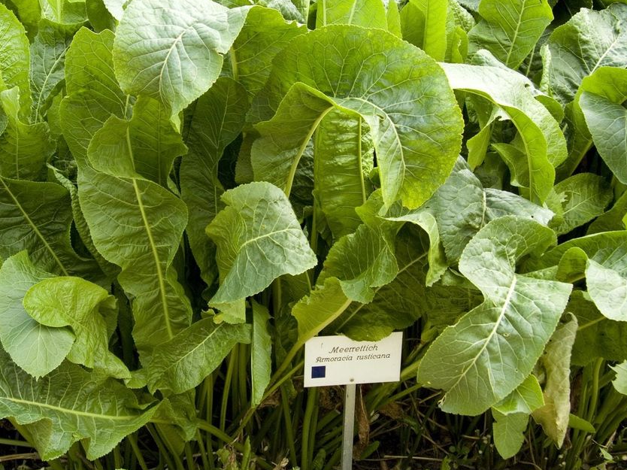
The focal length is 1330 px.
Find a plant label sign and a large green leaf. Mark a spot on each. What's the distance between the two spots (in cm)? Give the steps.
Plant label sign: at (351, 361), depth: about 164.3 cm
Large green leaf: at (134, 205), depth: about 156.1 cm
Difference across the image: about 32.6 cm
Depth difference = 164.3 - 156.1 = 8.2 cm
Distance = sqrt(difference across the image^2 + depth difference^2) = sqrt(32.6^2 + 8.2^2) = 33.6 cm
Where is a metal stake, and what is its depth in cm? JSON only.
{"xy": [347, 433], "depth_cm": 170.9}
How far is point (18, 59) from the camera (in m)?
1.678
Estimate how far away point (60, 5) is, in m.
1.796
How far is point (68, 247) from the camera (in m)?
1.667
